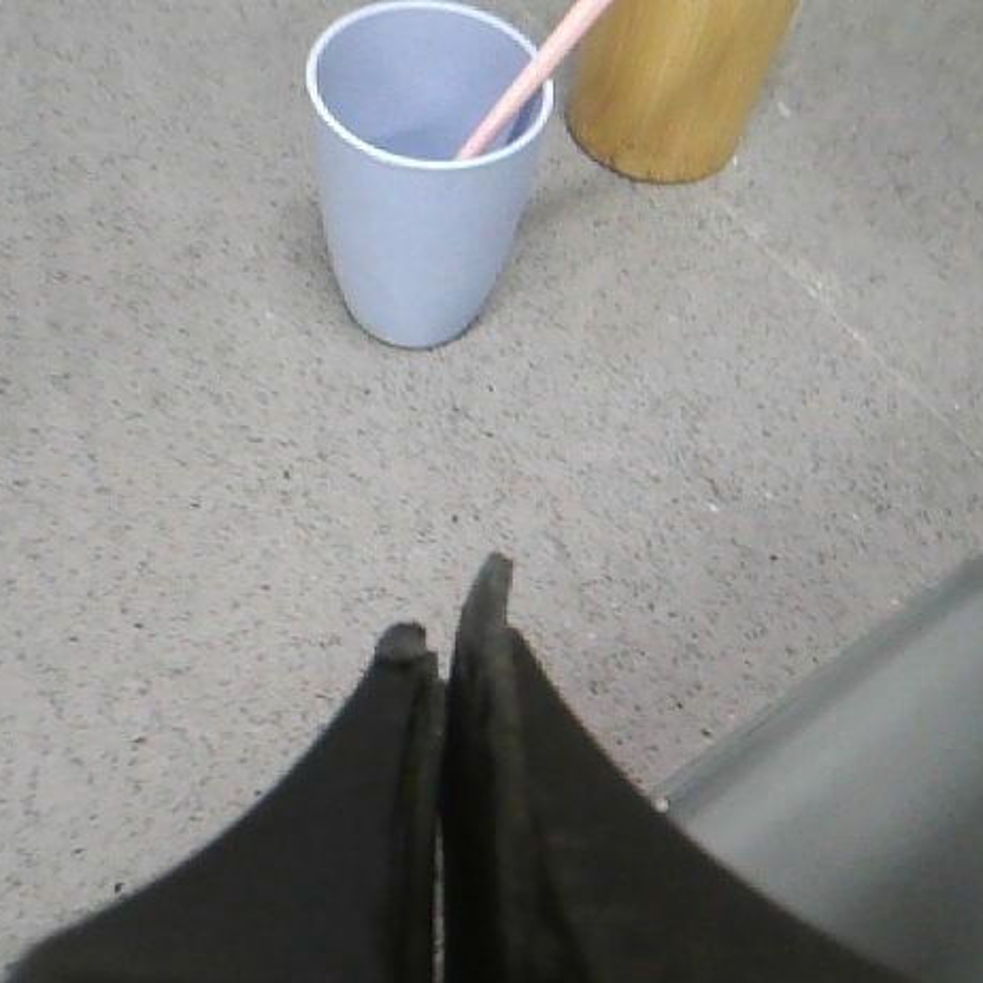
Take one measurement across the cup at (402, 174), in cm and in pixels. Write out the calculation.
Actual span ≈ 7.1 cm
Opposite edges: (319, 183), (537, 161)
Span in pixels = sqrt((537 - 319)^2 + (183 - 161)^2) = 219 px
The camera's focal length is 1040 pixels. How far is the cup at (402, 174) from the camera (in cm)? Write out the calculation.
Distance = focal length * actual span / span in pixels = 1040 * 7.1 / 219 = 33.7 cm
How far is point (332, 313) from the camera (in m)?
0.41
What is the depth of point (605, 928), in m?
0.06
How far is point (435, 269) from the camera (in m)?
0.36
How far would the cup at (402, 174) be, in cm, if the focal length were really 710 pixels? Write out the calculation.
Distance = focal length * actual span / span in pixels = 710 * 7.1 / 219 = 23.0 cm
